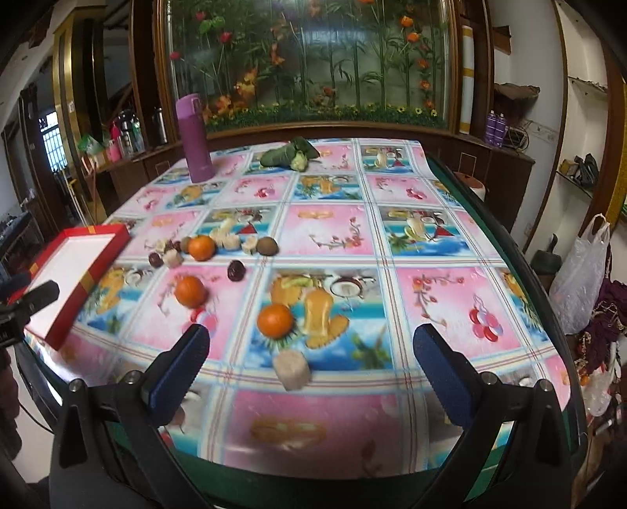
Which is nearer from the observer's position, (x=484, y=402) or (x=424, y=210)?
(x=484, y=402)

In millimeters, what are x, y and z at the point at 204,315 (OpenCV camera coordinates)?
(-109, 59, 226)

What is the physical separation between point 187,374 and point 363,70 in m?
1.52

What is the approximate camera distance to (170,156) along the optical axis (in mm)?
1330

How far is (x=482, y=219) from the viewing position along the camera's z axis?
1.127ft

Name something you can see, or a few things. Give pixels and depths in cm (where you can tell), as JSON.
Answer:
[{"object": "white plastic bag", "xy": [580, 274]}, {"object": "pale cake", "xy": [291, 369], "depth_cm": 15.8}]

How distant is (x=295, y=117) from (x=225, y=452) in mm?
1486

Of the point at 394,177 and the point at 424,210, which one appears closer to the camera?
the point at 424,210

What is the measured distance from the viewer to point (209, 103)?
3.908 feet

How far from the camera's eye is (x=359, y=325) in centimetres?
21.0

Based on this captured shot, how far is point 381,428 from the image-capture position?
133mm

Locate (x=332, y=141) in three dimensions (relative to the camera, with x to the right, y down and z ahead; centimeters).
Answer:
(5.9, -31.6, 59.8)

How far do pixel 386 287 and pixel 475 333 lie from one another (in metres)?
0.11

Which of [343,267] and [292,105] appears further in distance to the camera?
[292,105]

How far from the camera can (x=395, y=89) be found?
3.567 ft

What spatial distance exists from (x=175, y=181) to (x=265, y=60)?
40.21 inches

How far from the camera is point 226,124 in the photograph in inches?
49.76

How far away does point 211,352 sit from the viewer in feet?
0.63
